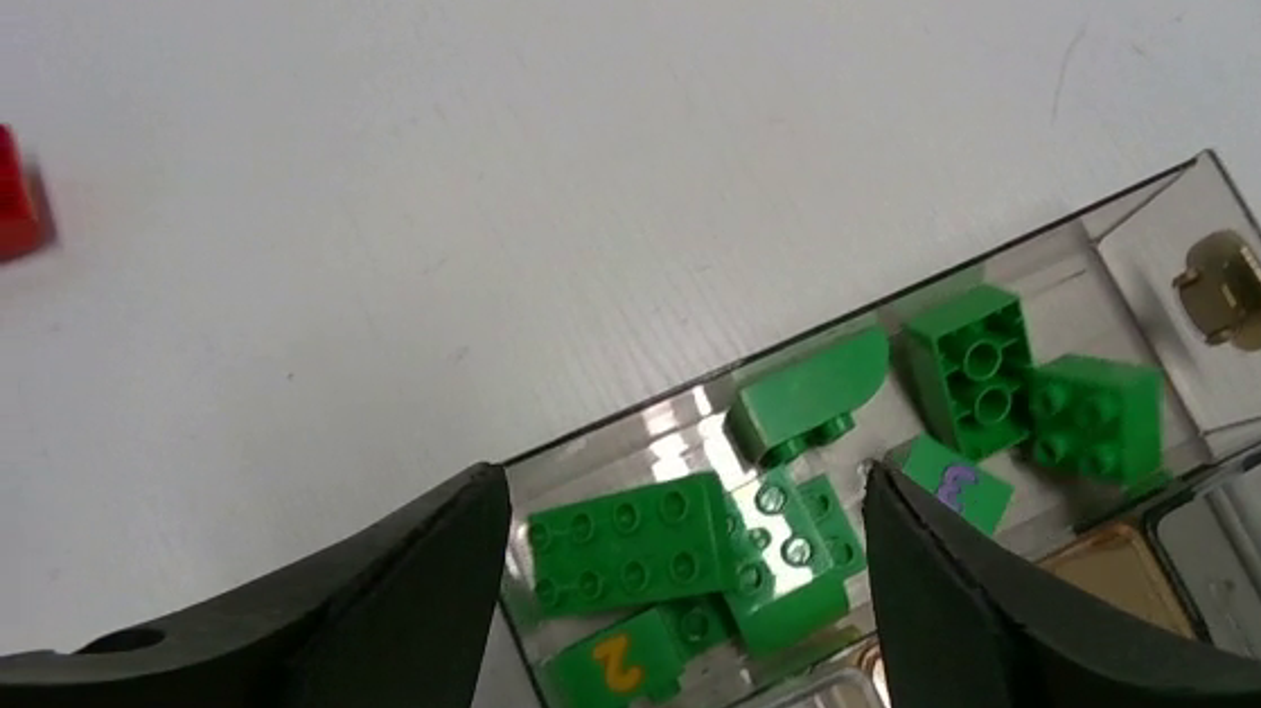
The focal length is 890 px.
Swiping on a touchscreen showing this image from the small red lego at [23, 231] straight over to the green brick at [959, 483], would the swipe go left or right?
Right
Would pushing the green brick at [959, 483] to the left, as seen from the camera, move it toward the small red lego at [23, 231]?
Yes
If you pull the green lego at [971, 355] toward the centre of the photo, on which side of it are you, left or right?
Left
